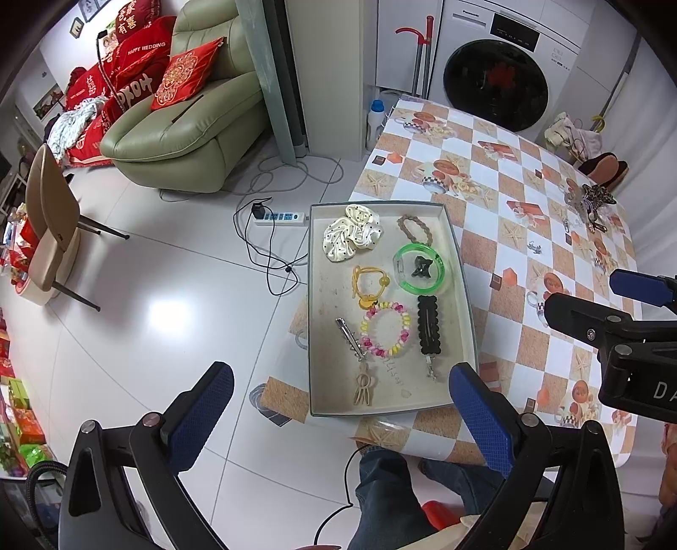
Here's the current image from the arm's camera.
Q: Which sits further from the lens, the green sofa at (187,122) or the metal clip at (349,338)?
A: green sofa
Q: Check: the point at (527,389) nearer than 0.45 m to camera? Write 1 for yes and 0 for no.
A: 1
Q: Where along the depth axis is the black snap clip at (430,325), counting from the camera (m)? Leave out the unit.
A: 0.335
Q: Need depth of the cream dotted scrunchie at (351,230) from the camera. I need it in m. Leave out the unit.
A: 0.334
